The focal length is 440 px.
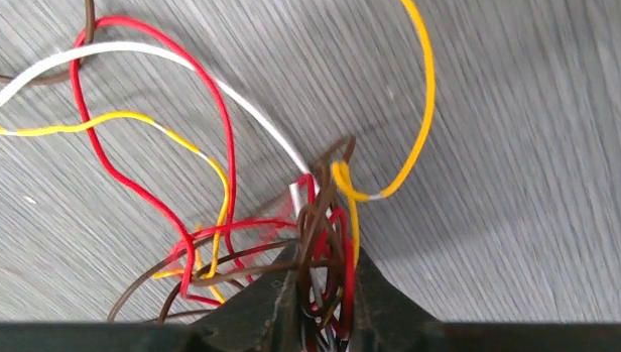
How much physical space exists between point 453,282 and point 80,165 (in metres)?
0.132

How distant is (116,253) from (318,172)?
0.087m

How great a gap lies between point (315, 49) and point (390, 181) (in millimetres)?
45

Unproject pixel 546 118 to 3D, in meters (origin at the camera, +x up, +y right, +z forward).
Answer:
(0.016, 0.064, 0.115)

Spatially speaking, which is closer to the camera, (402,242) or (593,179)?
(593,179)

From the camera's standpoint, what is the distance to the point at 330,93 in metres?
0.119

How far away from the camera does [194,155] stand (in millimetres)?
136

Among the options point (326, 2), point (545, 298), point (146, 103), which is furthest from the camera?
point (545, 298)

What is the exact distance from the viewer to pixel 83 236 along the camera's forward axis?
162mm

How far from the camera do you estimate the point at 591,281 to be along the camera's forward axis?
5.66 inches

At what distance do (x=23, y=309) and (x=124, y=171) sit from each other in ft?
0.328

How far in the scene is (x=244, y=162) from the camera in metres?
0.135

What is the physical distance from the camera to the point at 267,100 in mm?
123

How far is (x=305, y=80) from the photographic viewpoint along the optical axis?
118 mm

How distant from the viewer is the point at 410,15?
10.6 centimetres

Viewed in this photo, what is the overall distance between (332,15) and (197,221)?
0.082 m

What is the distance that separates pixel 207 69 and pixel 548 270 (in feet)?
0.419

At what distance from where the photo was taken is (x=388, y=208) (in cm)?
13.8

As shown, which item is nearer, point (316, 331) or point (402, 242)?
point (316, 331)

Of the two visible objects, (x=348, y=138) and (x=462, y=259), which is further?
(x=462, y=259)

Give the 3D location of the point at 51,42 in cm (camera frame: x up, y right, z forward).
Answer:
(3.5, -6.9, 12.2)

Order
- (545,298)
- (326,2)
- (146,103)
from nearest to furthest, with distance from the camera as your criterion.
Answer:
(326,2)
(146,103)
(545,298)

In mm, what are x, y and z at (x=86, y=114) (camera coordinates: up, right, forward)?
(18, -65, 130)
